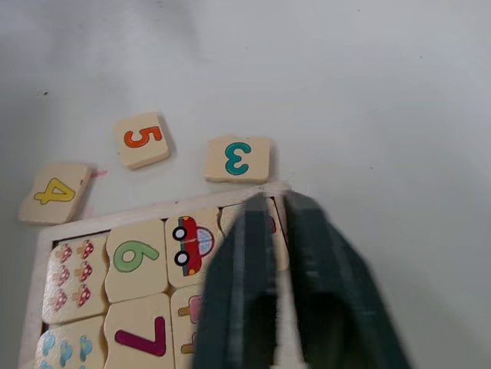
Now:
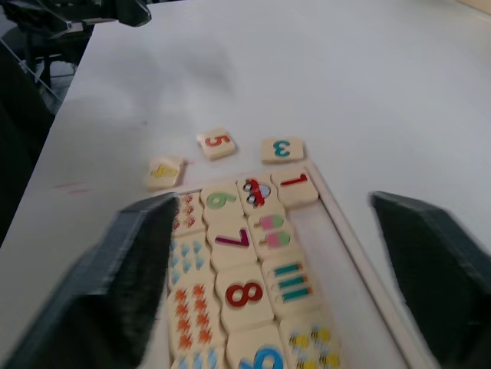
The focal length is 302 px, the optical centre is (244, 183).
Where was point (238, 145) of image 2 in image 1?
[174, 145]
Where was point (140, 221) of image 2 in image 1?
on the gripper
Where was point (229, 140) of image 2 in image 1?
[161, 136]
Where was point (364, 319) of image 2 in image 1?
out of view
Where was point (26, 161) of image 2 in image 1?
out of view
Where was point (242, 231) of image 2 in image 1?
[160, 321]
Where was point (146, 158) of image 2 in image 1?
[37, 162]
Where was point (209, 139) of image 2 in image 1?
[130, 134]
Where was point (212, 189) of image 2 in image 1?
[125, 233]
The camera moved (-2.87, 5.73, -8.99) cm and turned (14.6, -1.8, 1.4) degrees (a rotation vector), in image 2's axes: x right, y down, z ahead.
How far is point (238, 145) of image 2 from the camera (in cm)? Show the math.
Same point in image 1: (174, 145)
Lens distortion: small
With the camera's turn undone = (174, 145) rotated by (-14.6, 1.8, -1.4) degrees = (184, 224)
Parallax in y = 224 - 145 = 79 px
Pixels from centre = 224 - 183 = 41 px
Depth = (focal length * move down - pixels from centre * move ahead) / parallax = (302 * 5.73 - 41 * (-8.99)) / 79 = (1730.46 - (-368.59)) / 79 = 2099.05 / 79 = 26.6 cm
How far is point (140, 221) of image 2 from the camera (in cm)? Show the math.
Same point in image 1: it moves with the camera, so can't triangulate
Estimated depth ~ 7.2 cm
